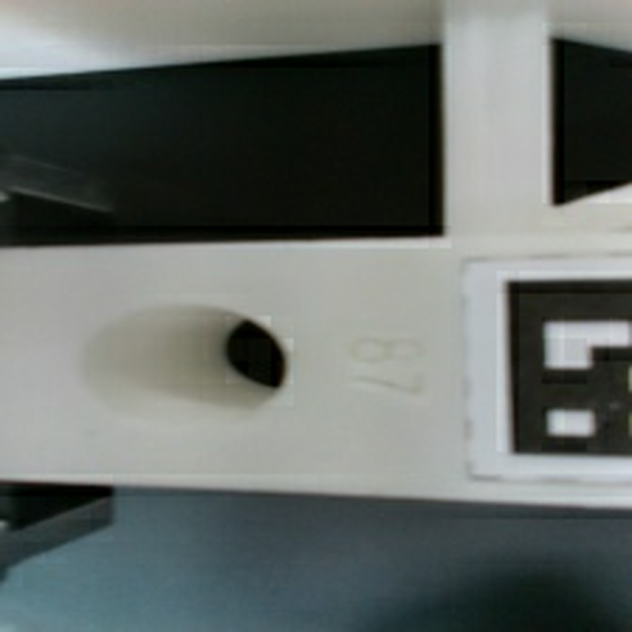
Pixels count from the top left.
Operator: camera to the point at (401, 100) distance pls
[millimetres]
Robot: The point at (401, 100) appears at a camera distance of 84 millimeters.
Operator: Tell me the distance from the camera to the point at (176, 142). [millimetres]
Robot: In this image, the depth of the point at (176, 142) is roughly 90 millimeters.
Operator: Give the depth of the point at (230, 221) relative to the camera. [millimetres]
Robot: Seen from the camera, the point at (230, 221) lies at a depth of 88 millimeters.
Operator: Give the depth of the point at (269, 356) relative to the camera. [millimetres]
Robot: From the lens, the point at (269, 356) is about 75 millimeters away.
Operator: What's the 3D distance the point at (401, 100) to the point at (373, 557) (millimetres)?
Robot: From the point at (401, 100) to the point at (373, 557) it is 86 millimeters.
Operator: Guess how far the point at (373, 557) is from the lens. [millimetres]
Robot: Along the camera's viewing axis, the point at (373, 557) is 84 millimeters out.
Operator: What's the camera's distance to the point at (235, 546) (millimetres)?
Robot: Looking through the camera, the point at (235, 546) is about 87 millimeters away.
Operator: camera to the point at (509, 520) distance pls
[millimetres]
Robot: The estimated depth of the point at (509, 520) from the camera is 80 millimeters.
